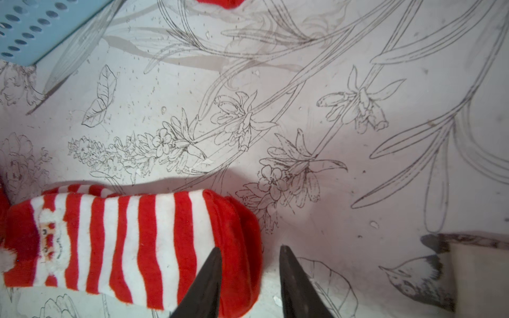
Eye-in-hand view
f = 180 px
If someone wants to set a spoon beside the Santa striped sock at x=89, y=240 on the side opposite the gripper, which side, left or right, in the camera's view should they use?
A. right B. left
=> B
If a printed copy of the photo were rotated by 180 degrees once, where would the Santa striped sock at x=89, y=240 be, left or right?
A. left B. right
=> B
For a grab at the centre of this view, which way would the grab be too far relative to the basket at x=38, y=23, left or right?
A. right B. left
=> A
